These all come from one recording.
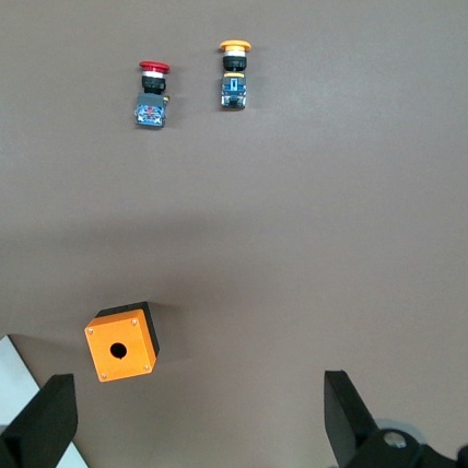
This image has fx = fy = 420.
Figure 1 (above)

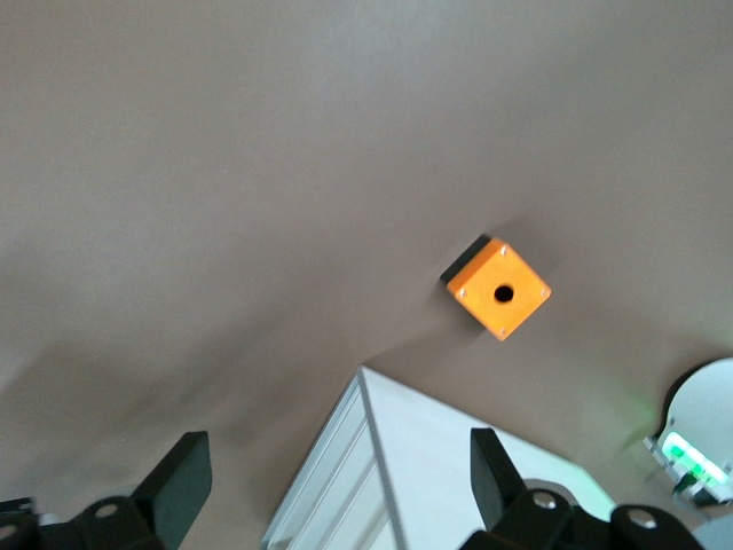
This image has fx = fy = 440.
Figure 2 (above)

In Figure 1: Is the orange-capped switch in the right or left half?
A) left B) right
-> A
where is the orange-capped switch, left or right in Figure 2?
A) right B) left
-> A
